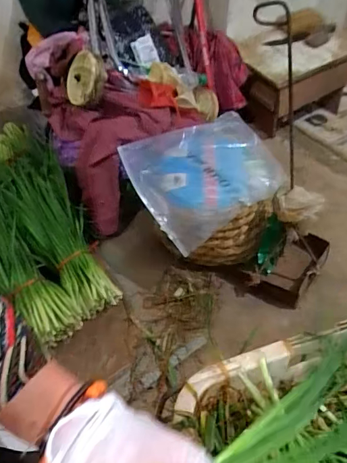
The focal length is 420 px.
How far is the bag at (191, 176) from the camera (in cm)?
107.0
